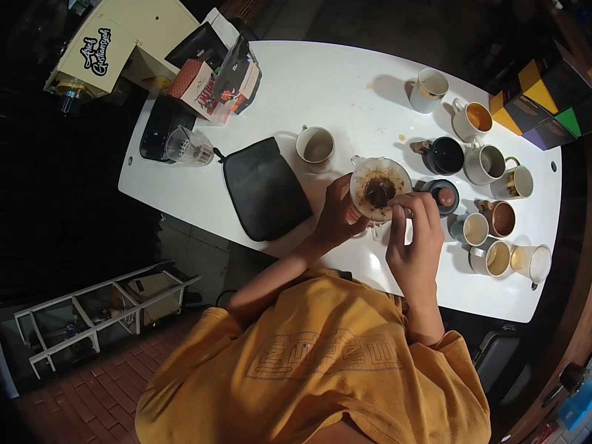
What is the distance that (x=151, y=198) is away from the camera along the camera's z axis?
2.072 ft

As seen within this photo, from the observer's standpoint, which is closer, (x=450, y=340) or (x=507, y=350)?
(x=450, y=340)

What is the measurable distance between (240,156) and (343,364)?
49.4 cm

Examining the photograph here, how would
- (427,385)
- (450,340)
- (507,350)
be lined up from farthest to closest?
(507,350)
(450,340)
(427,385)

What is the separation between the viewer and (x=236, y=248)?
1.542m

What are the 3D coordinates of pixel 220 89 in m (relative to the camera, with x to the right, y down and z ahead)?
(-0.173, -0.289, 0.421)

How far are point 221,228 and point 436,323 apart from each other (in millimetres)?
515

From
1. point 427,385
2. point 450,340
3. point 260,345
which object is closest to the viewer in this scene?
point 427,385

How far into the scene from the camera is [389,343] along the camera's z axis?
0.829 ft

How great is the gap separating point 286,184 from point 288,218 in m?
0.076

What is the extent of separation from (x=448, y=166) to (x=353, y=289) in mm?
325

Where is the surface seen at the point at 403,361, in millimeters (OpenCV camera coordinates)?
(126, 170, 214)

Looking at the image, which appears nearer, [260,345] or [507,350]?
[260,345]

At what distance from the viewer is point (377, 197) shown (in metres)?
0.350

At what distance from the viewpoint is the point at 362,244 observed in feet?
1.566

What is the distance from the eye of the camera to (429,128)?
0.437m

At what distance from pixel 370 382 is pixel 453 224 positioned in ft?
1.290

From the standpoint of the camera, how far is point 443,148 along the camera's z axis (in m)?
0.396

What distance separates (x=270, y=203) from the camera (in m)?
0.521

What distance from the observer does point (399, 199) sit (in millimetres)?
246

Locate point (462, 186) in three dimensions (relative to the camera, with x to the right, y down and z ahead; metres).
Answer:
(0.397, -0.087, 0.435)

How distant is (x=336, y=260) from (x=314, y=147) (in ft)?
0.839
